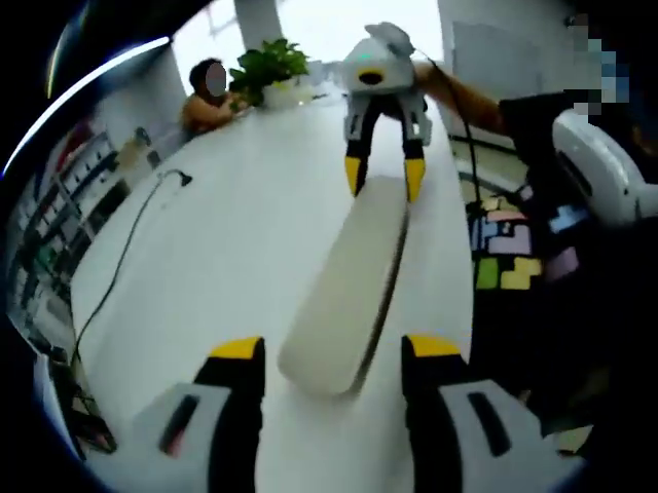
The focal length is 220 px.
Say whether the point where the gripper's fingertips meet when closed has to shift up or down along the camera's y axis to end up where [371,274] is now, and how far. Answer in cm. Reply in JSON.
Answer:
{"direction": "up", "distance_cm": 2.6}

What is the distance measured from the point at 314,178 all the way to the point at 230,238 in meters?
0.158

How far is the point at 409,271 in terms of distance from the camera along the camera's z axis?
0.637ft

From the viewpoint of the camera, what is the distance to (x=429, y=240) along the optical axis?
0.702ft

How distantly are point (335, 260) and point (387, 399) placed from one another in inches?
4.78

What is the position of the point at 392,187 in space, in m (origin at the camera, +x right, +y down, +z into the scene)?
(0.066, -0.065, 0.238)

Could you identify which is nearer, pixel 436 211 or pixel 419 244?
pixel 419 244

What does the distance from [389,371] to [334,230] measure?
6.30 inches

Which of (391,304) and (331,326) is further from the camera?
(391,304)

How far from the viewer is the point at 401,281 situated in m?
0.189

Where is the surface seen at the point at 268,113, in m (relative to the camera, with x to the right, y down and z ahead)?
(-0.295, -0.579, 0.799)

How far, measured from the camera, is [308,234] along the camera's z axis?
24.8 cm

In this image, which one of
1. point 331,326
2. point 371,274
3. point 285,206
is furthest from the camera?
point 285,206

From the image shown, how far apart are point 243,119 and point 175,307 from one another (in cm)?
97.1

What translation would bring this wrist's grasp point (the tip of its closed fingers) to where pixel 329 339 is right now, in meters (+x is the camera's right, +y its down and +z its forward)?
(-0.001, 0.015, 0.013)

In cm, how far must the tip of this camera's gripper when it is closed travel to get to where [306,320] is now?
3.1

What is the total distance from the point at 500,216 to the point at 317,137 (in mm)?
411

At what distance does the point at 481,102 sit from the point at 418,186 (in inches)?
10.15

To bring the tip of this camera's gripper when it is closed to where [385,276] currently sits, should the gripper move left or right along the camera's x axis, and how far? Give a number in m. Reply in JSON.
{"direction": "right", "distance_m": 0.042}

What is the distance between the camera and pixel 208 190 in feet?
1.268

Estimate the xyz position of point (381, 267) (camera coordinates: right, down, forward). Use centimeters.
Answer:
(3.8, 2.0, 17.2)

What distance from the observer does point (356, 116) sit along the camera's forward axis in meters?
0.225

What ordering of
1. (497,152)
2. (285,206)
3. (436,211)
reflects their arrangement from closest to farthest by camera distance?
(436,211), (285,206), (497,152)

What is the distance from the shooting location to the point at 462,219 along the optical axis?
0.225 m

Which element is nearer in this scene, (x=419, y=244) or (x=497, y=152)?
(x=419, y=244)

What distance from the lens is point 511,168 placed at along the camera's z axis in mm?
1437

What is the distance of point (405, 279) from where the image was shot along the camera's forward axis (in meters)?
0.190
